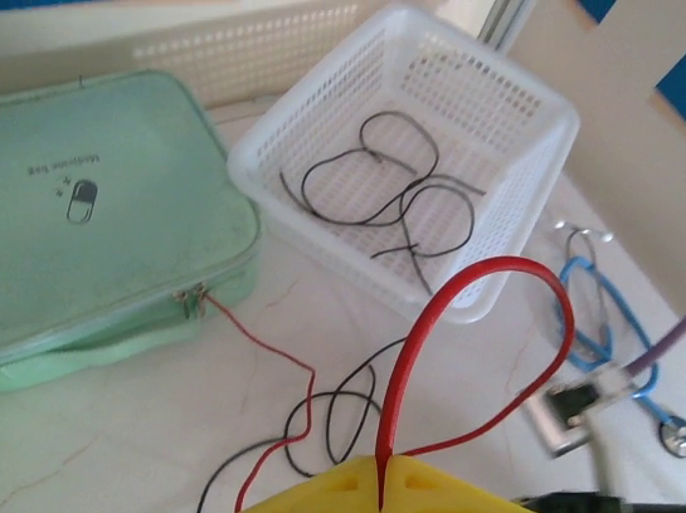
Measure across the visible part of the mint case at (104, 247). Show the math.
Real span ≈ 24.5 cm
Edge pixels: (72, 83), (126, 357)
Span in the image = √((126 − 72)² + (357 − 83)²) = 279 px
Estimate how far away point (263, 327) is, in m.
0.474
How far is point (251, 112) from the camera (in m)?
0.604
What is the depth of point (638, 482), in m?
0.507
